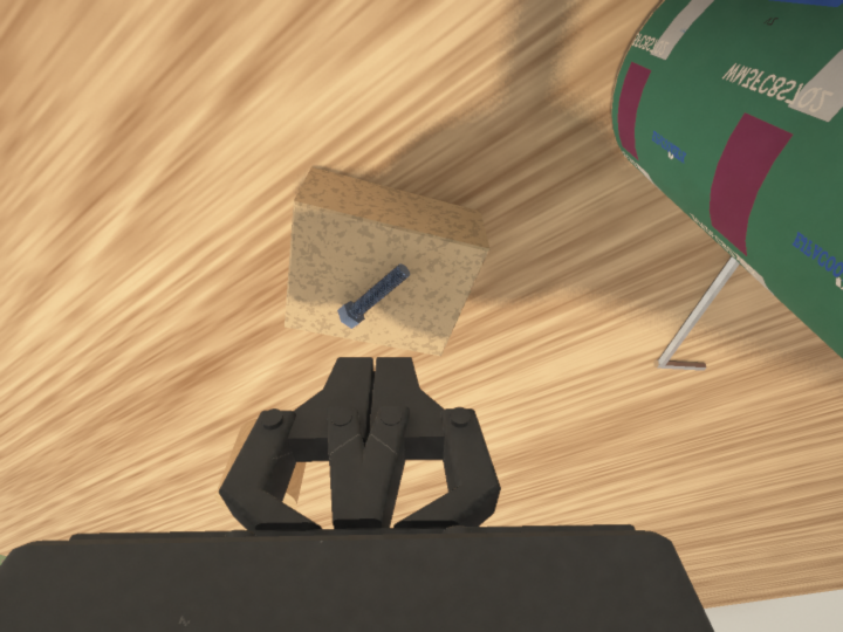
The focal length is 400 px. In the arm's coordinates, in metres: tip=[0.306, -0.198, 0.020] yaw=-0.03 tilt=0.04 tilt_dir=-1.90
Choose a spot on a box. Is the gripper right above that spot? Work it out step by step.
Box: pixel (367, 247)
Spot straight below the gripper: (386, 262)
Offset right in the picture ~ -0.007 m
Offset up in the picture ~ 0.007 m
Picture right, in the arm's axes = (cos(yaw), sin(yaw)) = (cos(-0.03), sin(-0.03)) = (1.000, -0.030)
Picture up, in the arm's axes = (-sin(yaw), cos(yaw)) = (0.030, 1.000)
Move = offset right * picture right + offset up * picture up = -0.007 * (1.000, -0.030) + 0.007 * (0.030, 1.000) = (-0.007, 0.007) m
Target = tip + move = (0.306, -0.198) + (-0.007, 0.007) = (0.299, -0.191) m
Distance to move = sqrt((-0.007)**2 + 0.007**2) = 0.010 m
Lined up (within 0.02 m)? 0.010 < 0.02, so yes
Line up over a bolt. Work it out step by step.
Bolt: pixel (371, 296)
Spot straight below the gripper: (386, 262)
Offset right in the picture ~ -0.006 m
Offset up in the picture ~ -0.010 m
Picture right, in the arm's axes = (cos(yaw), sin(yaw)) = (cos(-0.03), sin(-0.03)) = (1.000, -0.030)
Picture up, in the arm's axes = (-sin(yaw), cos(yaw)) = (0.030, 1.000)
Move = offset right * picture right + offset up * picture up = -0.006 * (1.000, -0.030) + (-0.010) * (0.030, 1.000) = (-0.006, -0.010) m
Target = tip + move = (0.306, -0.198) + (-0.006, -0.010) = (0.300, -0.208) m
Distance to move = sqrt((-0.006)**2 + (-0.010)**2) = 0.012 m
Lined up already (within 0.02 m)? 0.012 < 0.02, so yes
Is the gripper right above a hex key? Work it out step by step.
Hex key: pixel (693, 320)
Spot straight below the gripper: (386, 262)
Offset right in the picture ~ 0.153 m
Offset up in the picture ~ -0.052 m
Picture right, in the arm's axes = (cos(yaw), sin(yaw)) = (cos(-0.03), sin(-0.03)) = (1.000, -0.030)
Picture up, in the arm's axes = (-sin(yaw), cos(yaw)) = (0.030, 1.000)
Move = offset right * picture right + offset up * picture up = 0.153 * (1.000, -0.030) + (-0.052) * (0.030, 1.000) = (0.151, -0.057) m
Target = tip + move = (0.306, -0.198) + (0.151, -0.057) = (0.457, -0.255) m
Distance to move = sqrt(0.151**2 + (-0.057)**2) = 0.161 m
Lined up (within 0.02 m)? 0.161 >= 0.02, so no
